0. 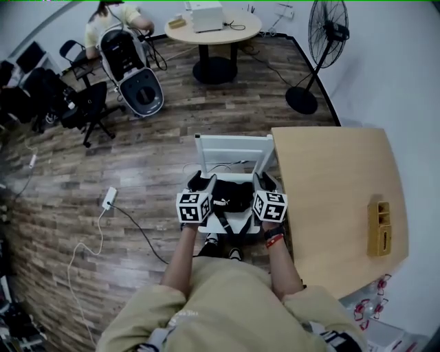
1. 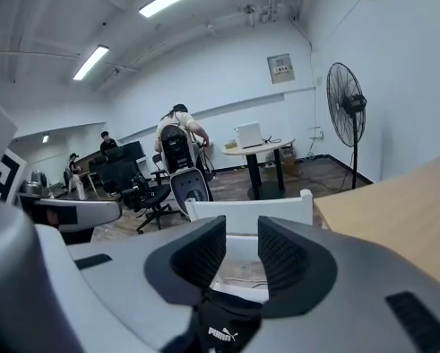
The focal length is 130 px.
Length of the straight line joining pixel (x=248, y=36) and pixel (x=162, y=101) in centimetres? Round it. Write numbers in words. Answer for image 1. two hundred fifty-four centimetres
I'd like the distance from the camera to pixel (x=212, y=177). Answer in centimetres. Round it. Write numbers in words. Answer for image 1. three hundred twenty-four centimetres
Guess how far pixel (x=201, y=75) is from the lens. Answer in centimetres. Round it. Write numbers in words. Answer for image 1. two hundred fifty centimetres
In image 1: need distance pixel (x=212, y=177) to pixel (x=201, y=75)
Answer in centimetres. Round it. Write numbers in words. two hundred thirty-six centimetres
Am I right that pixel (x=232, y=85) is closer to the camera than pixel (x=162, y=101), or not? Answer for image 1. yes
